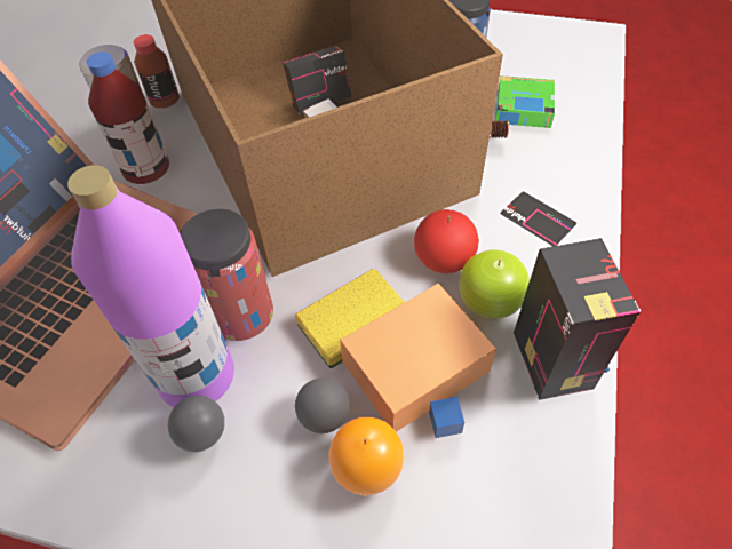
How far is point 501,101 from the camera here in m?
0.928

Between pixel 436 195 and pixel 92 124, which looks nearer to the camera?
pixel 436 195

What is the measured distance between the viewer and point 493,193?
0.861 metres

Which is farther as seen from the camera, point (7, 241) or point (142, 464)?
point (7, 241)

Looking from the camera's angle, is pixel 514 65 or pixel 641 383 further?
pixel 641 383

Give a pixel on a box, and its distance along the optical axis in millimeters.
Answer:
(416,356), 663 millimeters

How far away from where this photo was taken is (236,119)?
96.0 cm

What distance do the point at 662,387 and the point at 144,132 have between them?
45.42 inches

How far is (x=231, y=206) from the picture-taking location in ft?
2.831

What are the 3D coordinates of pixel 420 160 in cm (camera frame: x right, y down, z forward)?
(6.4, -13.4, 75.2)

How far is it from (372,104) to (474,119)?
0.148m

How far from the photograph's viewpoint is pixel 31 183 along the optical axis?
32.03 inches

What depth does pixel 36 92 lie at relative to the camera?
1018 mm

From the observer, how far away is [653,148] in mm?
1791

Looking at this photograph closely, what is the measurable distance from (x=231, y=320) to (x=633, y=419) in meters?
0.980

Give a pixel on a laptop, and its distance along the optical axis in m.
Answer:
(40,281), 0.783 m

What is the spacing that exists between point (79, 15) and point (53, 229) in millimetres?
517

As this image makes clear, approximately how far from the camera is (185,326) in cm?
57.8

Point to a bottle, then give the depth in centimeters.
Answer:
(126, 121), 80.6 centimeters

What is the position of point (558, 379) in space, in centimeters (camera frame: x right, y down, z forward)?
(19.6, 10.6, 64.9)
